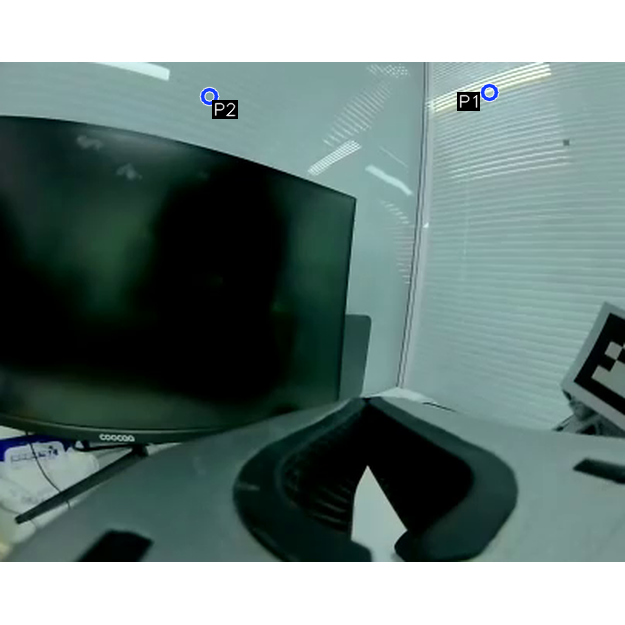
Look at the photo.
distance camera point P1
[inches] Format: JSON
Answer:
{"estimate_in": 17.5}
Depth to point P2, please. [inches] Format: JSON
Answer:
{"estimate_in": 14.1}
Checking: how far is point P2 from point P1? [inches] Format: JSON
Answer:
{"estimate_in": 34.8}
